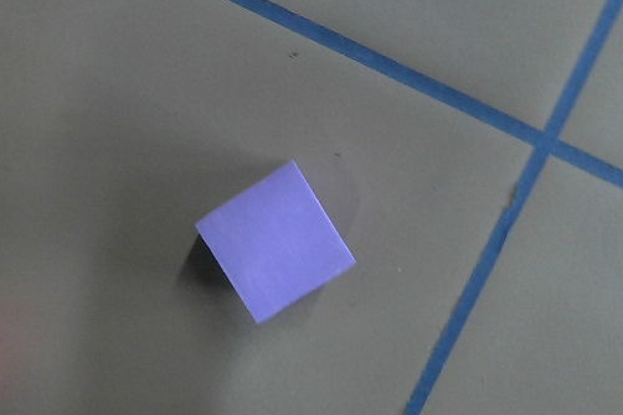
width (the purple block) = 5.8 cm
the purple block observed depth = 28.7 cm
